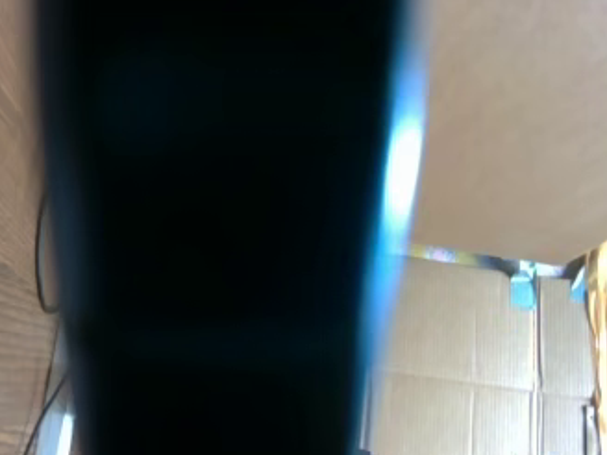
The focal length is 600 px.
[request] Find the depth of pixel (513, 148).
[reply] roughly 30.5 in
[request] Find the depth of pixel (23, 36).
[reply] roughly 15.9 in
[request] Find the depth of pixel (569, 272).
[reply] roughly 47.8 in
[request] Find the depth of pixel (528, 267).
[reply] roughly 47.4 in
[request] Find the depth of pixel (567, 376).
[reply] roughly 45.2 in
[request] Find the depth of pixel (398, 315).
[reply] roughly 44.7 in
